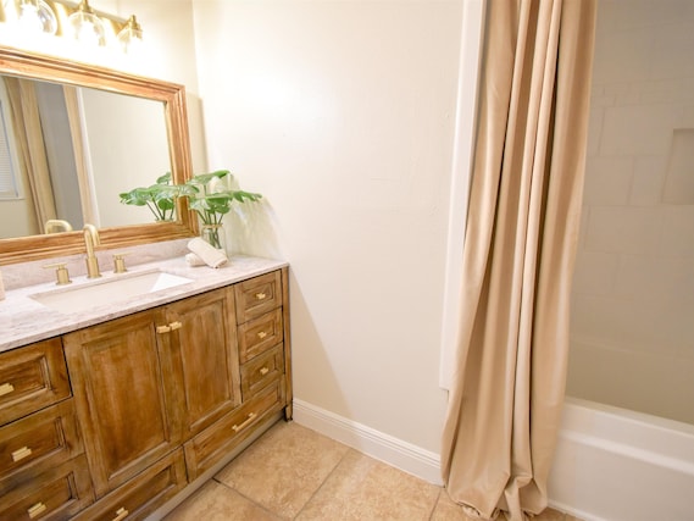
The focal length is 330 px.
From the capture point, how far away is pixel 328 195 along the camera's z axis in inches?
59.6

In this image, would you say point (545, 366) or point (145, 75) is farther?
point (145, 75)

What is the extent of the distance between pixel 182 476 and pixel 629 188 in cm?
254

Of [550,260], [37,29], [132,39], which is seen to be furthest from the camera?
[132,39]

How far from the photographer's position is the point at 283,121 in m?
1.57

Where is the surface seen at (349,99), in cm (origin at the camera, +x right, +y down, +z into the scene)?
(1, -67, 137)

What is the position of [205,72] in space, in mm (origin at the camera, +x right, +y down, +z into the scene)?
(-743, -994, 1777)

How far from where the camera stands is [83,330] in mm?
993

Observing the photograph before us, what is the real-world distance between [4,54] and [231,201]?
929 millimetres

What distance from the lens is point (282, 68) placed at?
1.52 meters

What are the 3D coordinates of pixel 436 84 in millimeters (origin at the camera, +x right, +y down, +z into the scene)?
(327, -640, 1185)

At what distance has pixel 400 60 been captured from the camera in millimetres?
1237

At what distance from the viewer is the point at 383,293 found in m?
1.46

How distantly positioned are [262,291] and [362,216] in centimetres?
59

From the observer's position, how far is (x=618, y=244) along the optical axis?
178cm

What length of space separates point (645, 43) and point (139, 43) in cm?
249

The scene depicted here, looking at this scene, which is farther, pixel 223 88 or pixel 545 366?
pixel 223 88

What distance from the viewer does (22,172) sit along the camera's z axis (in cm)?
132

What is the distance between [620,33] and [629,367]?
1.80 metres

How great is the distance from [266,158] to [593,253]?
1.89 metres

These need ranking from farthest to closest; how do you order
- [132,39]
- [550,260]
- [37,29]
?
[132,39] > [37,29] > [550,260]

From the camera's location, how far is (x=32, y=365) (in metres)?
0.91
